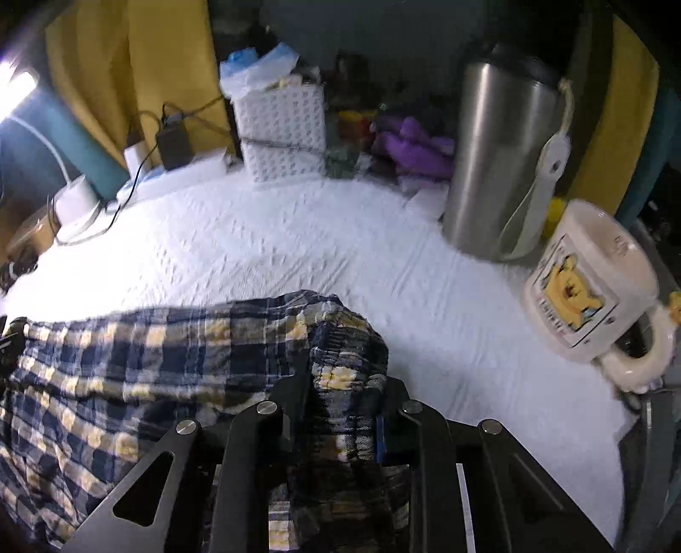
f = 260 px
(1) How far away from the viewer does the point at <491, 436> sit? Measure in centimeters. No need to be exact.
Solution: approx. 6 cm
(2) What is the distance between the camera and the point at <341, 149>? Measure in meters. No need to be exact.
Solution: approx. 0.26 m
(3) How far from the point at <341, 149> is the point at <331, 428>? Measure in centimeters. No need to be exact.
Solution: approx. 27 cm
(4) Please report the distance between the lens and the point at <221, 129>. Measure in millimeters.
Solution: approx. 300 mm
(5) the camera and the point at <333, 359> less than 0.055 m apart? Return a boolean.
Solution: false
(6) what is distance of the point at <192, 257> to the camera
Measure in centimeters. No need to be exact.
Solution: approx. 21 cm
